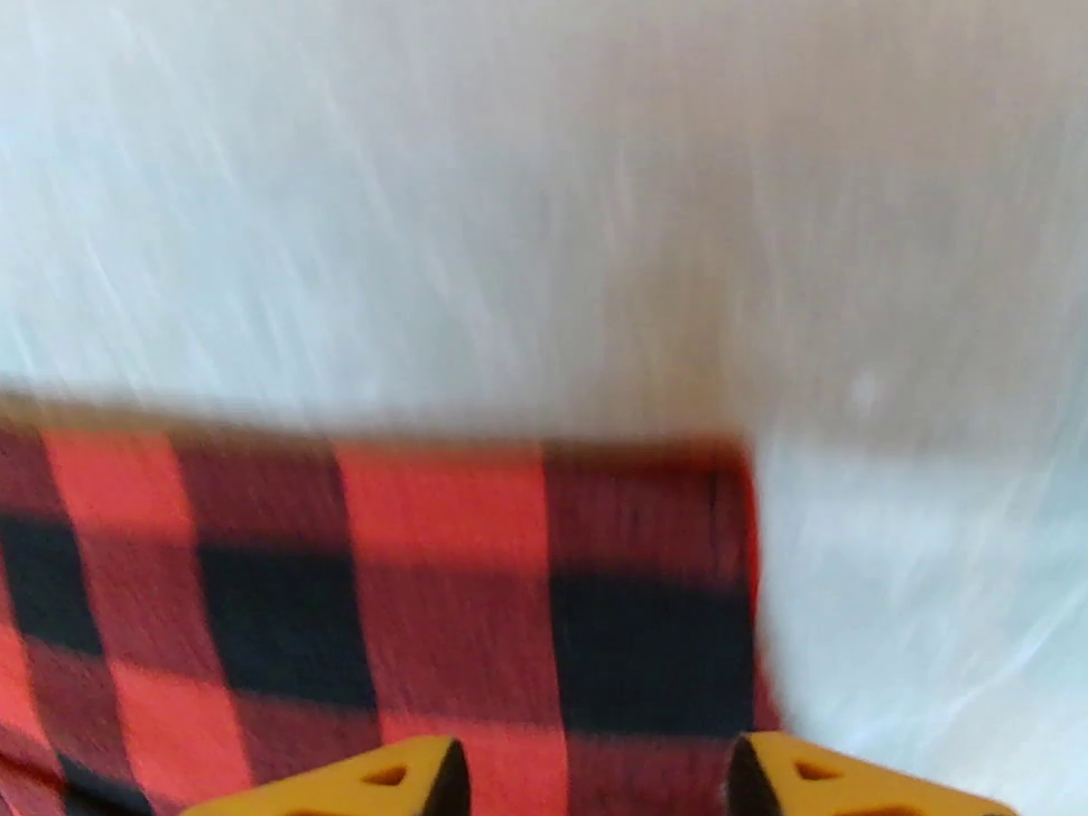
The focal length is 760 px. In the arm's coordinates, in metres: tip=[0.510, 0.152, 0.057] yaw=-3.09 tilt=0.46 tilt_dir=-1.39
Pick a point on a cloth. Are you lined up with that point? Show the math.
Cloth: at (107, 634)
Going straight down, the gripper lands at: (596, 620)
Gap right in the picture ~ -0.119 m
Gap up in the picture ~ -0.019 m
Picture right, in the arm's axes = (cos(yaw), sin(yaw)) = (cos(-3.09), sin(-3.09)) = (-0.999, -0.052)
Picture up, in the arm's axes = (-sin(yaw), cos(yaw)) = (0.052, -0.999)
Move = gap right * picture right + gap up * picture up = -0.119 * (-0.999, -0.052) + (-0.019) * (0.052, -0.999) = (0.118, 0.025) m
New position = tip + move = (0.510, 0.152) + (0.118, 0.025) = (0.628, 0.177) m
Distance to move = sqrt(0.118**2 + 0.025**2) = 0.121 m
Lined up (within 0.02 m)? 0.121 >= 0.02, so no
